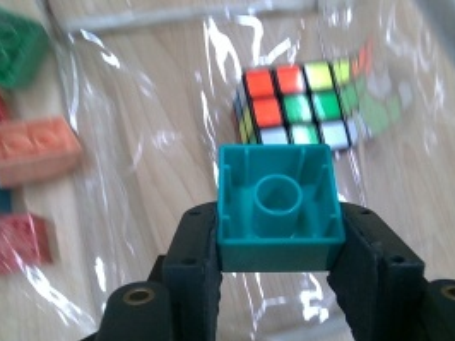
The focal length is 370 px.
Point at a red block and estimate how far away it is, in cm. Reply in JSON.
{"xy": [12, 245], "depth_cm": 21.2}
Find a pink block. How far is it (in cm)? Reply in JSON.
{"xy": [33, 149], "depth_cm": 22.2}
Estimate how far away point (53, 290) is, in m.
0.229
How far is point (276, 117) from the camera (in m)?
0.212
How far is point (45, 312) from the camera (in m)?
0.226
